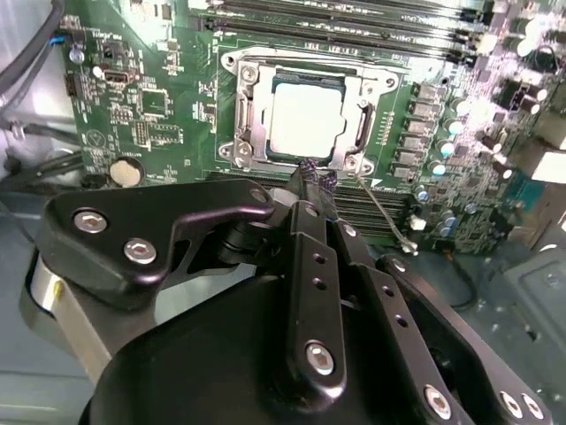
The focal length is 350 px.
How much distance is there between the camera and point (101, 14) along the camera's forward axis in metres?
0.19

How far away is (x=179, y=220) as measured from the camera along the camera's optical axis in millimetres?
85

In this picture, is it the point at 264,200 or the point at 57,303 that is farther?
the point at 264,200

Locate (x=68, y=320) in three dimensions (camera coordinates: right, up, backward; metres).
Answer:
(-0.043, -0.022, -0.071)

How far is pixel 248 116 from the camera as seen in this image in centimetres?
21.1

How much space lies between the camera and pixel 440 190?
0.792ft

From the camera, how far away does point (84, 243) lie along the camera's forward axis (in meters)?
0.07

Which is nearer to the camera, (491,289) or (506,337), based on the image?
(506,337)

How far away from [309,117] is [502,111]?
0.12 metres

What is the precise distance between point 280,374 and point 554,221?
0.758 ft

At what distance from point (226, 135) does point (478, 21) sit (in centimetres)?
15.1

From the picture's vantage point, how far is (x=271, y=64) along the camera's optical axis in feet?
0.64

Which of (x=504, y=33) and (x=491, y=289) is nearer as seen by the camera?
(x=504, y=33)

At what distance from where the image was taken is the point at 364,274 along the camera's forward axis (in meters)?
0.10

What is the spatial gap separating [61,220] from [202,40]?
0.16 metres

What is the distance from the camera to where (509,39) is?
0.625 ft

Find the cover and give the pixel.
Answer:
[352, 88]

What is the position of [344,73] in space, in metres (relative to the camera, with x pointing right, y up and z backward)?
(0.036, 0.079, -0.200)
